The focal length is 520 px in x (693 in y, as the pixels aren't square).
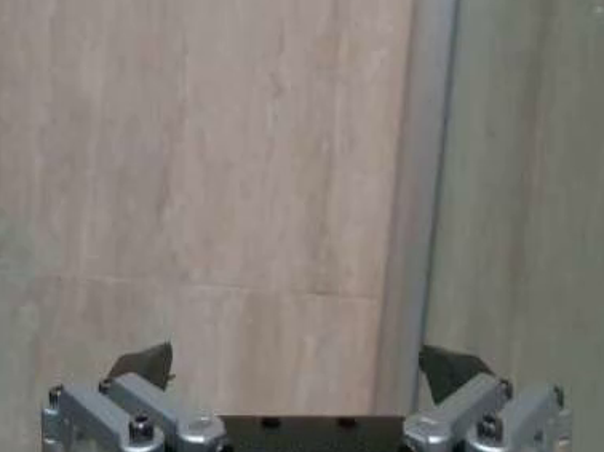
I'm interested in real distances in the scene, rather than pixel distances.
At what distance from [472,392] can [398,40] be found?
45.9 centimetres

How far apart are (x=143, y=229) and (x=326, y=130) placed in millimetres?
206

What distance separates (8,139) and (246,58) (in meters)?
0.232

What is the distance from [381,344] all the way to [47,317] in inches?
13.67

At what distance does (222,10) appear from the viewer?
50.4cm

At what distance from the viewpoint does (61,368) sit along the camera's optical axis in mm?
492

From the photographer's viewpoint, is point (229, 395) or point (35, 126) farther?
point (229, 395)

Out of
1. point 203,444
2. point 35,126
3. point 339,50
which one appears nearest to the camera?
point 203,444

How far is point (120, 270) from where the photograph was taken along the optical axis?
1.639 feet

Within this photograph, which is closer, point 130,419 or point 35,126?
point 130,419

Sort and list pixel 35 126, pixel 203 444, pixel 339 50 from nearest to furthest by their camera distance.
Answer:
pixel 203 444 < pixel 35 126 < pixel 339 50

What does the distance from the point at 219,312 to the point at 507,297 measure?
12.36 inches

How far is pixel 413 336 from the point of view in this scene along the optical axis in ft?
1.847

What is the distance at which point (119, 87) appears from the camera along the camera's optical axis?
480 mm

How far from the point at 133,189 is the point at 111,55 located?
0.323ft

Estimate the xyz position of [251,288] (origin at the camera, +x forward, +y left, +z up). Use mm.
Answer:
(545, 54, -49)

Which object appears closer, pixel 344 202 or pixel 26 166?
pixel 26 166

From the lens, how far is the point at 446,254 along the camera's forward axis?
55.9 centimetres

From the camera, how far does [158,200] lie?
50.4 cm

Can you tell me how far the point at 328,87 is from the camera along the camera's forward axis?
1.801 feet

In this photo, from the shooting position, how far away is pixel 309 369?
1.890 feet

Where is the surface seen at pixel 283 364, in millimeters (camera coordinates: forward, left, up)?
(566, 21, -112)

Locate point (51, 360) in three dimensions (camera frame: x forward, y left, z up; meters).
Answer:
(0.488, 0.242, -0.097)
